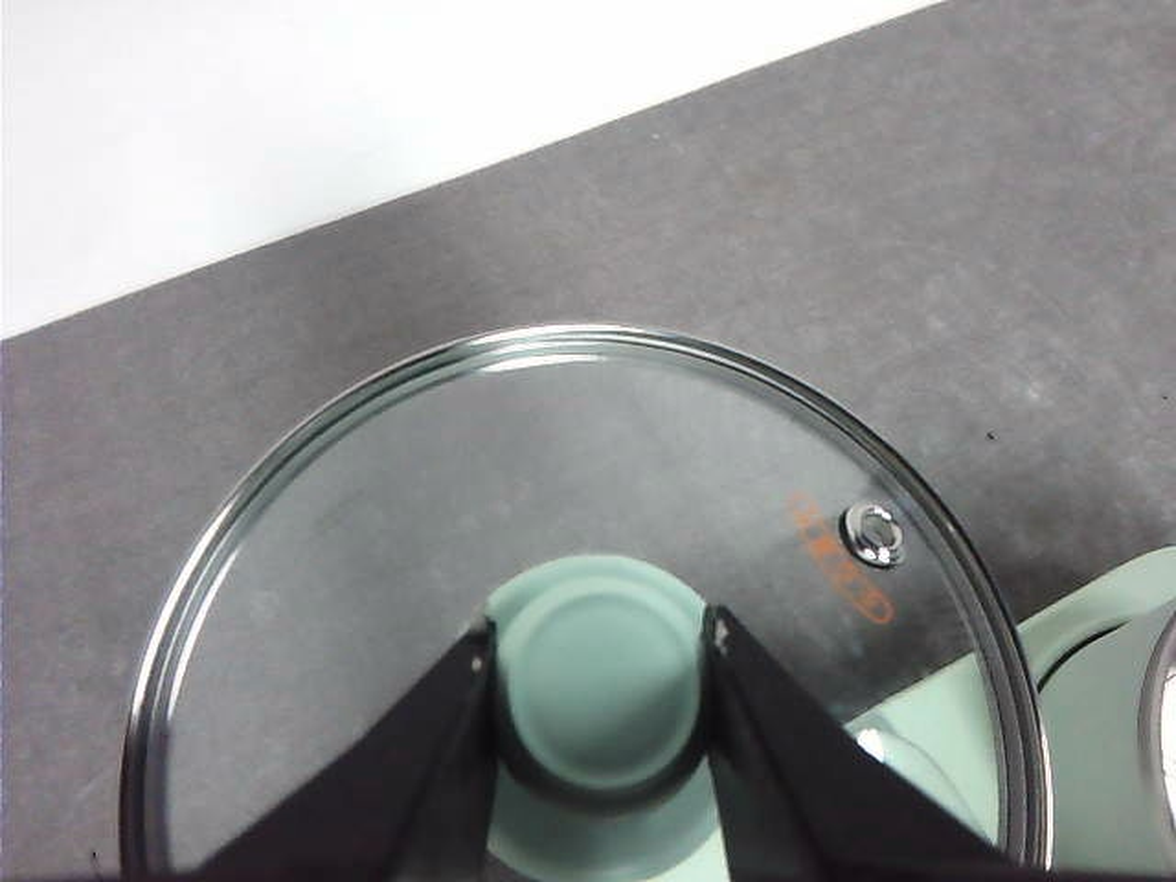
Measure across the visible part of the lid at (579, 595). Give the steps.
Physical span ≈ 15.2 cm
Edges: (167, 600), (990, 591)
Span in the image = √((990 − 167)² + (600 − 591)²) = 823 px
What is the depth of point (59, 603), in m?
0.388
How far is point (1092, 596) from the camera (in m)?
0.373
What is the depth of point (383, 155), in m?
0.476
